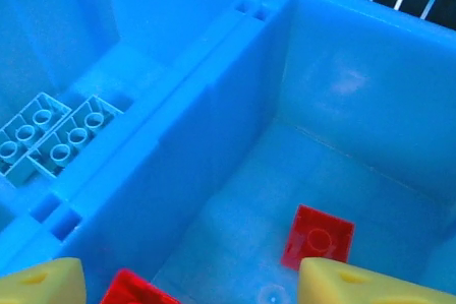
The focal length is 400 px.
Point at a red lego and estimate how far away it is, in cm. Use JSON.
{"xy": [322, 235], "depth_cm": 21.8}
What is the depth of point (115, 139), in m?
0.16
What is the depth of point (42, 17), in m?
0.27
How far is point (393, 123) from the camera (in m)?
0.23
